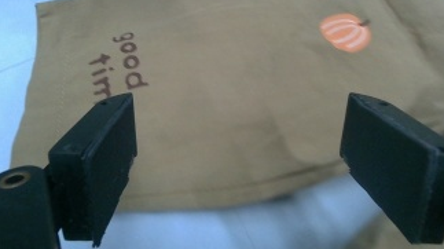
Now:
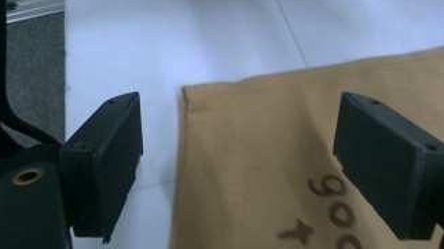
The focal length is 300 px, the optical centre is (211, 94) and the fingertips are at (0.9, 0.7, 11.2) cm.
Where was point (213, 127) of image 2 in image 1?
[57, 25]
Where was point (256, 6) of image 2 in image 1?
out of view
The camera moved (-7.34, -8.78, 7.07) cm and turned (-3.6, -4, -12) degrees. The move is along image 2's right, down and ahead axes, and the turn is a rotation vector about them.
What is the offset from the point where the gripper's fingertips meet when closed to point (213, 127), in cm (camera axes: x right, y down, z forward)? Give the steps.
Match in image 1: (57, 25)
Lens distortion: small
Corrected for the turn = (57, 25) rotated by (3.6, 4, 12) degrees = (99, -21)
Disparity in y = -21 - 127 = -148 px
Pixels from centre = -21 - 94 = -115 px
Depth = (focal length × move down - pixels from centre × move ahead) / disparity = (300 × (-8.78) - (-115) × 7.07) / (-148) = (-2634 - (-813.05)) / (-148) = -1820.95 / (-148) = 12.3 cm
Right of the camera = (x - centre x) × depth / focal length = (213 - 211) × 12.3 / 300 = 0.1 cm
Down from the camera = (y - centre y) × depth / focal length = (127 - 94) × 12.3 / 300 = 1.4 cm
Offset = (right, down, depth) - fingertips = (0.1, 1.4, 12.3) - (0.9, 0.7, 11.2) = (-0.8, 0.7, 1.1) cm
Between the fingers? maybe
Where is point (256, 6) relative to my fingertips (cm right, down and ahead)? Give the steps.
Match in image 1: out of view, so can't triangulate
Depth ≈ 15.0 cm
Right of the camera = (x - centre x) × depth / focal length = (256 - 211) × 15.0 / 300 = 2.2 cm
Down from the camera = (y - centre y) × depth / focal length = (6 - 94) × 15.0 / 300 = -4.4 cm
Offset = (right, down, depth) - fingertips = (2.2, -4.4, 15.0) - (0.9, 0.7, 11.2) = (1.3, -5.1, 3.8) cm
Between the fingers? no
